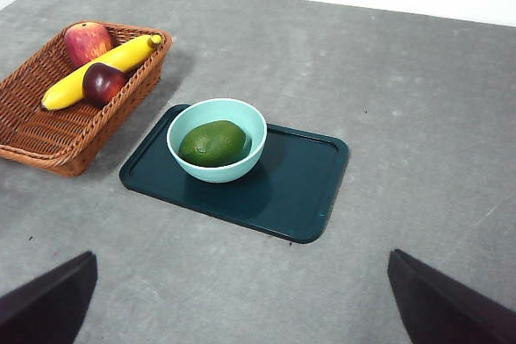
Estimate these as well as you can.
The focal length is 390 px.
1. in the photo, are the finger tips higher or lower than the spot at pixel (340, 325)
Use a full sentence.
The finger tips are higher in the photo.
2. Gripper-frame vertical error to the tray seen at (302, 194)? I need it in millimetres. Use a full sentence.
The up/down offset of the tray seen at (302, 194) from the tool axis, in the gripper's frame, is 128 millimetres down.
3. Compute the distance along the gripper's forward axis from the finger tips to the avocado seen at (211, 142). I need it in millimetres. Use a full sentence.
Counting only the direction the gripper points, the avocado seen at (211, 142) is ahead of the jaw tips by 342 millimetres.
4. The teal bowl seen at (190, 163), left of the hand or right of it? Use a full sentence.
Measured against the claw, the teal bowl seen at (190, 163) lies left.
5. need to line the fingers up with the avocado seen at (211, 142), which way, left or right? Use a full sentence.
Measured against the claw, the avocado seen at (211, 142) lies left.
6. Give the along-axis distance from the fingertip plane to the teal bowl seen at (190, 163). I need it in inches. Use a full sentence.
In the pointing direction, the distance still to close between the jaws and the teal bowl seen at (190, 163) is 13.2 inches.
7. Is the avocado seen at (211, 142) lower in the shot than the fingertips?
No.
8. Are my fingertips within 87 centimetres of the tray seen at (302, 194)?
Yes.
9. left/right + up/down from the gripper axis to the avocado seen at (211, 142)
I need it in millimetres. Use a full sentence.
In gripper coordinates, pointing the fingers straight at the avocado seen at (211, 142) calls for a shift of 36 millimetres to the left and 69 millimetres down.
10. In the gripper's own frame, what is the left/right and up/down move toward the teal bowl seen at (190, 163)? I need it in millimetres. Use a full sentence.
In the end effector's frame, pointing the fingers straight at the teal bowl seen at (190, 163) calls for a shift of 61 millimetres to the left and 93 millimetres down.
